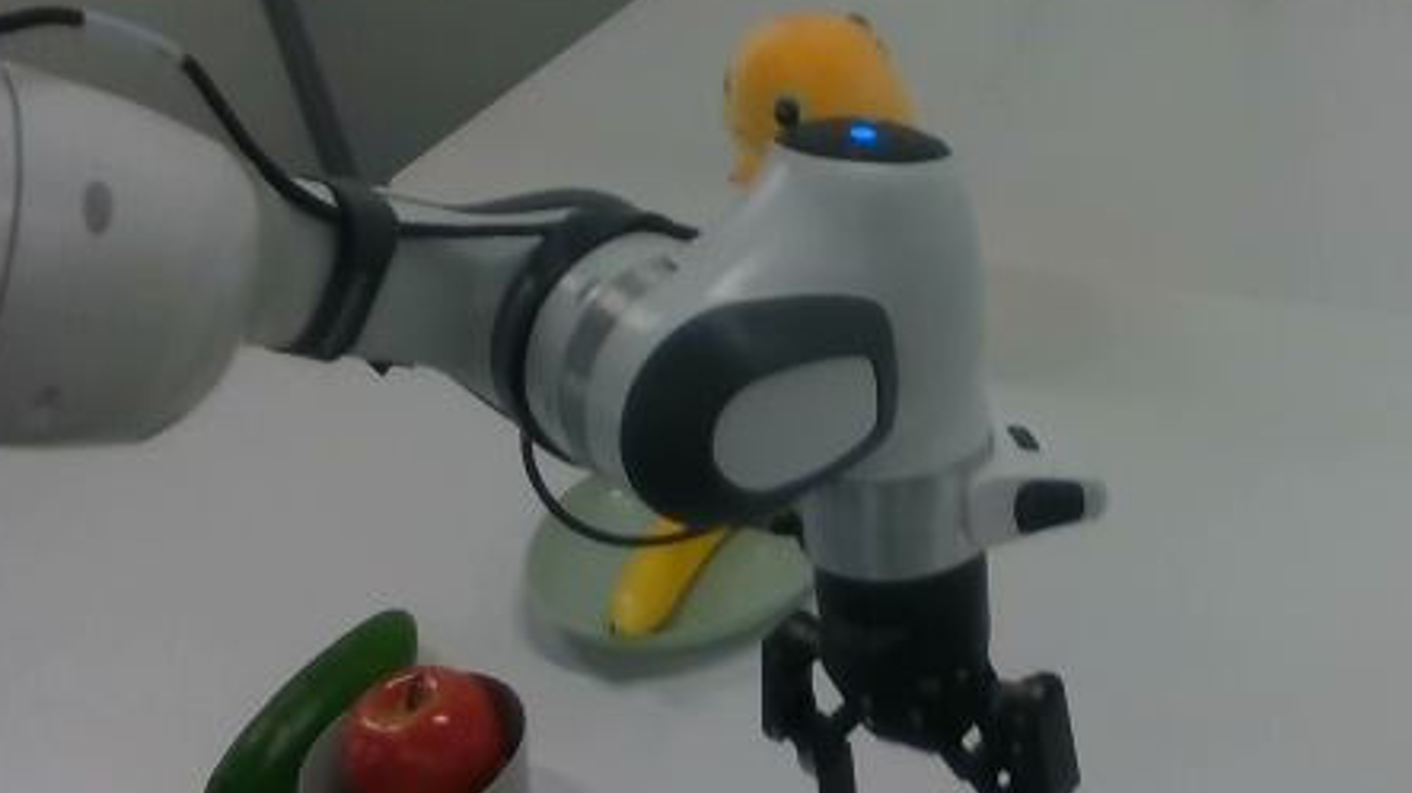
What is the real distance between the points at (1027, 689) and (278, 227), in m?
0.359
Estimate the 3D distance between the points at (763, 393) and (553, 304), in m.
0.094
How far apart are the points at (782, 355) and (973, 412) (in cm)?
11.6
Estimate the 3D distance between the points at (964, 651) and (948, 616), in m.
0.022
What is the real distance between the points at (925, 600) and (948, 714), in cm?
6.9
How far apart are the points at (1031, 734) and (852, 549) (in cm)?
11.6
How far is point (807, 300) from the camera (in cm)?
70.2
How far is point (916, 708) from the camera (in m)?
0.833
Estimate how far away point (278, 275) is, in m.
0.672
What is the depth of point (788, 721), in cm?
89.0
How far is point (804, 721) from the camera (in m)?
0.896
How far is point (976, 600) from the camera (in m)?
0.816
